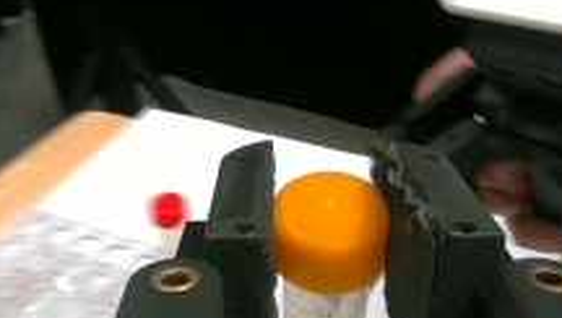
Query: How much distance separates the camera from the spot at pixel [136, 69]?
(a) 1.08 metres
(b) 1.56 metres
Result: (b) 1.56 metres
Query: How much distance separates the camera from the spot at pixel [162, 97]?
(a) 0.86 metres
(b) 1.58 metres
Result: (b) 1.58 metres
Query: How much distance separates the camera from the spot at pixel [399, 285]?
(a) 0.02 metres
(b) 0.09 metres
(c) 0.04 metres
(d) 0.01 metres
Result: (b) 0.09 metres
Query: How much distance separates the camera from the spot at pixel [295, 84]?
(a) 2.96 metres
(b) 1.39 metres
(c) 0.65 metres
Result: (b) 1.39 metres
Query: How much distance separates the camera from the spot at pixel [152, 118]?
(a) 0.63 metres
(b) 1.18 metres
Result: (a) 0.63 metres
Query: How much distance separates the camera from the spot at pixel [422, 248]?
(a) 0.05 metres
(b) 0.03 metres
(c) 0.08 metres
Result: (c) 0.08 metres
